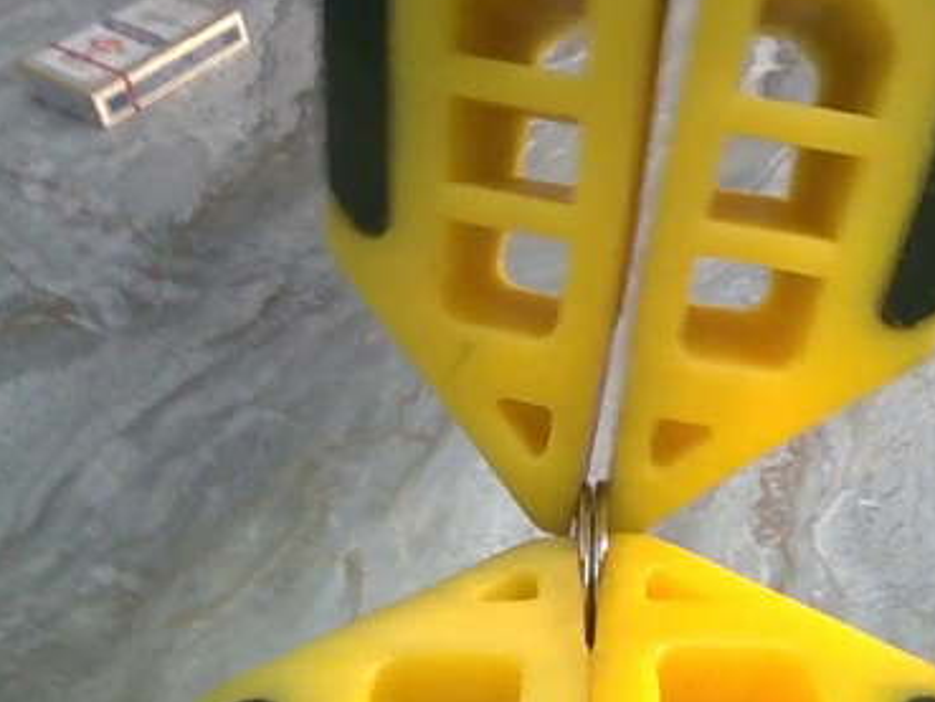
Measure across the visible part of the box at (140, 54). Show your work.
Actual size ≈ 9.2 cm
Edges: (47, 103), (225, 10)
Size in the image = √((225 − 47)² + (103 − 10)²) = 201 px
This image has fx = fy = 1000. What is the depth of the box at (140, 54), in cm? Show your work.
Distance from the camera = focal length × actual size / size in the image = 1000 × 9.2 / 201 = 45.8 cm
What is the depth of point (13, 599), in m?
0.273
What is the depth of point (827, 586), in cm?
26.9
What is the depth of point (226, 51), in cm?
48.8
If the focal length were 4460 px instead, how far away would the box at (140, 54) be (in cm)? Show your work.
Distance from the camera = focal length × actual size / size in the image = 4460 × 9.2 / 201 = 204.1 cm
